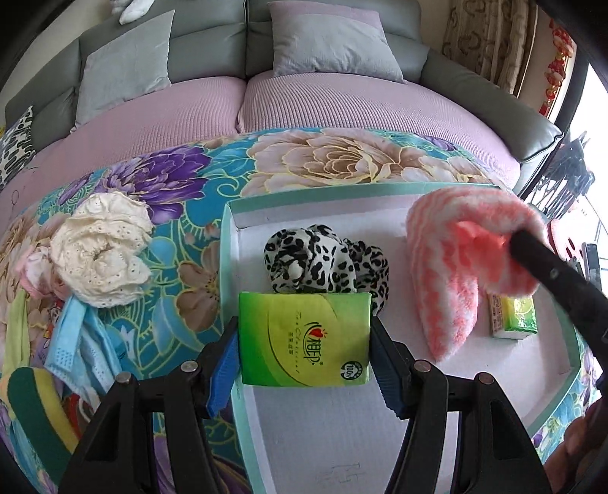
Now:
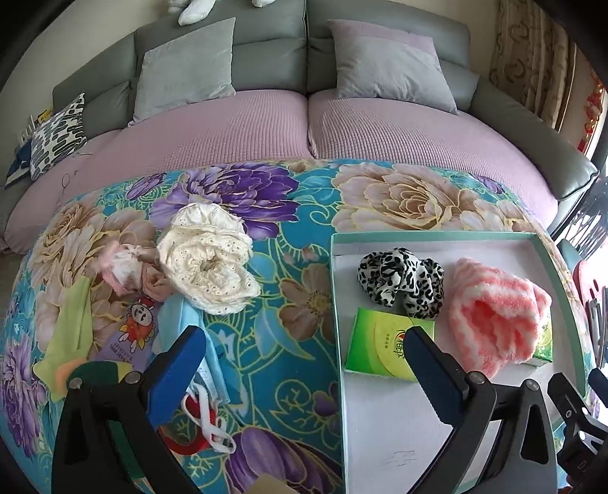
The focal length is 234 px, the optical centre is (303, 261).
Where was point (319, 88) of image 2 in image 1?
[258, 71]
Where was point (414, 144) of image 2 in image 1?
[351, 109]
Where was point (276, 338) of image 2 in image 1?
[173, 330]
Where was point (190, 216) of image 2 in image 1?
[89, 207]
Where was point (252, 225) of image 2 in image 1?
[158, 209]
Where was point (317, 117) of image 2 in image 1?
[250, 97]
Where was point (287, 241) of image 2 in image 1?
[190, 220]
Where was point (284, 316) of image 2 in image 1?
[181, 304]
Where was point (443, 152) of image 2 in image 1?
[385, 117]
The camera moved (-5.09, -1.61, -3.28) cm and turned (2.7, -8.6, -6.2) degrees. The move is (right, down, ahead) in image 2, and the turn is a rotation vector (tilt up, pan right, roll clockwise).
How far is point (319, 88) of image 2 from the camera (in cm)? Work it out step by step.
Match in image 1: (258, 71)
Lens distortion: too large to triangulate
Depth ≈ 69.1 cm
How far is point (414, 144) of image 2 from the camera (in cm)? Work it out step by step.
Match in image 1: (351, 109)
Lens distortion: too large to triangulate
Depth ≈ 38.0 cm
